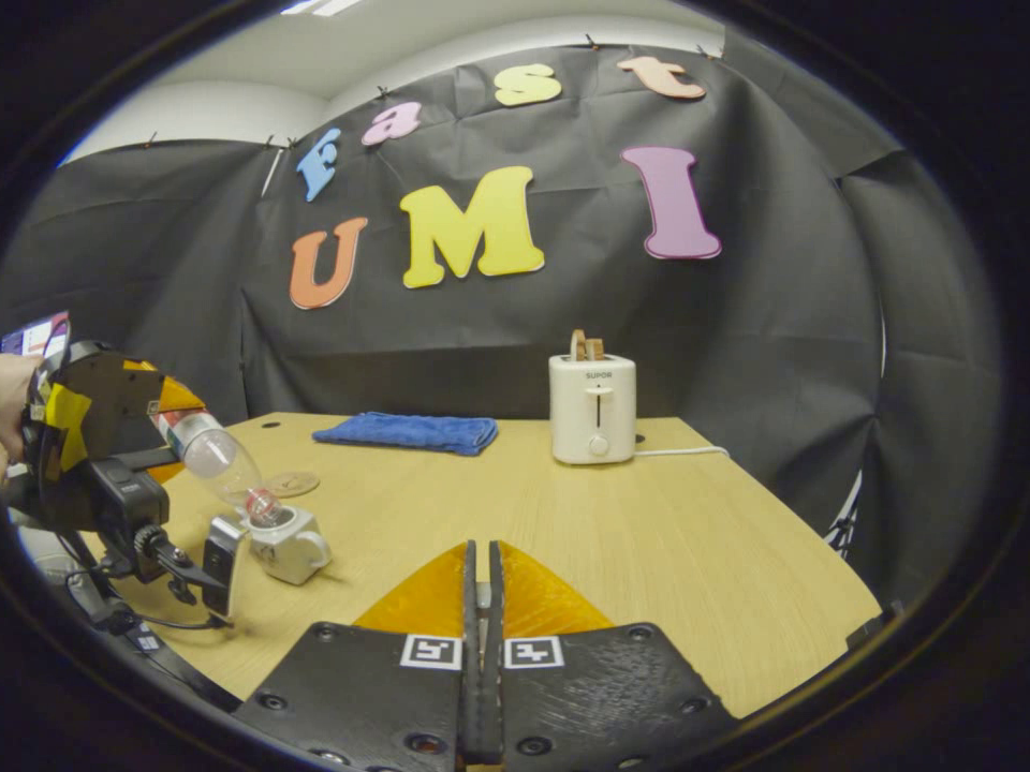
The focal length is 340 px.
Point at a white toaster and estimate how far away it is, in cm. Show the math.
Position in the image: (592, 409)
Endpoints: (550, 409), (634, 409)
Apparent size = 634 − 550 = 84 px
Physical size ≈ 11.7 cm
Distance = focal length × physical size / apparent size = 340 × 11.7 / 84 = 47.4 cm
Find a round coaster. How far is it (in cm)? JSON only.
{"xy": [292, 484], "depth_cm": 41.3}
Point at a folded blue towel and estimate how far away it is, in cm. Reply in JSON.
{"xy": [407, 432], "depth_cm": 60.5}
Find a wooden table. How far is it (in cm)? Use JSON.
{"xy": [657, 547], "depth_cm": 25.0}
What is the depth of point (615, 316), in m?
0.602
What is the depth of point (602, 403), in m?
0.436
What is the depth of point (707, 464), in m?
0.409
